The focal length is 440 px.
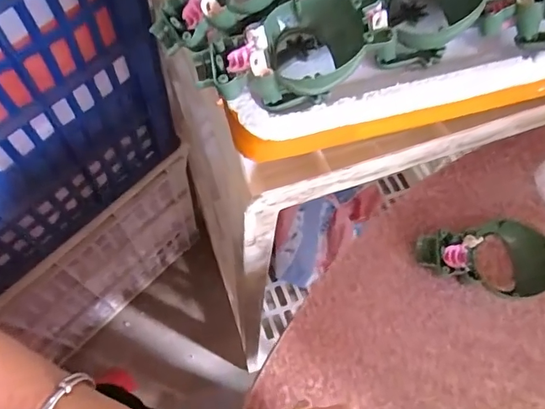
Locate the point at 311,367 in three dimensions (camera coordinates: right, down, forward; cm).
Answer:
(2.7, 11.5, 31.2)

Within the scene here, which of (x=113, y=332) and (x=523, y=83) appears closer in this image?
(x=523, y=83)

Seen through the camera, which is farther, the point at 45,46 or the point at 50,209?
the point at 50,209

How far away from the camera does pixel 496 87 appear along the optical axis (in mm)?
271

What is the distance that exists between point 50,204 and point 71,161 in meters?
0.071

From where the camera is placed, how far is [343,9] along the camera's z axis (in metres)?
0.245

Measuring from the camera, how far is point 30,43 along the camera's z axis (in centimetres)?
43.1

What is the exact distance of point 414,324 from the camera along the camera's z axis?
0.327 m

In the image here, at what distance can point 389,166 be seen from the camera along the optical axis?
28.0cm

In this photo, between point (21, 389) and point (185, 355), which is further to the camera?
point (185, 355)

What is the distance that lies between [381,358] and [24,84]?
432 mm

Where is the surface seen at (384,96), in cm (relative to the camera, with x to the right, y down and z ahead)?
(6.3, -6.1, 25.8)

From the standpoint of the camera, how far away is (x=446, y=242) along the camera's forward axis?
0.345 metres

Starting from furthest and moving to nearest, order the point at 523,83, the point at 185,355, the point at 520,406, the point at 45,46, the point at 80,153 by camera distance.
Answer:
the point at 185,355 > the point at 80,153 > the point at 45,46 > the point at 520,406 > the point at 523,83

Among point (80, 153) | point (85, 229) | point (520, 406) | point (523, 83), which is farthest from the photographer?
point (85, 229)

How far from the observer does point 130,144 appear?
2.225 ft

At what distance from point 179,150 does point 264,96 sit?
0.566m

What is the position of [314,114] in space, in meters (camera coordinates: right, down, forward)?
(0.023, -0.050, 0.249)

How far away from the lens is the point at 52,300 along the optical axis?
0.817 m

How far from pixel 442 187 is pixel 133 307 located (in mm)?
878

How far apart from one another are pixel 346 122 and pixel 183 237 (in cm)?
86.3

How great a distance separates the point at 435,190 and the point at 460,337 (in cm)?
11.8

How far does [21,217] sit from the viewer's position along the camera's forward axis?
58.1 cm
